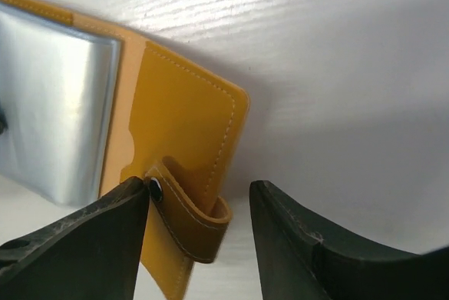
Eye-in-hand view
Q: Check whether the card holder at (180, 108) sits less than 2 inches away from the jaw tips. True or false?
A: True
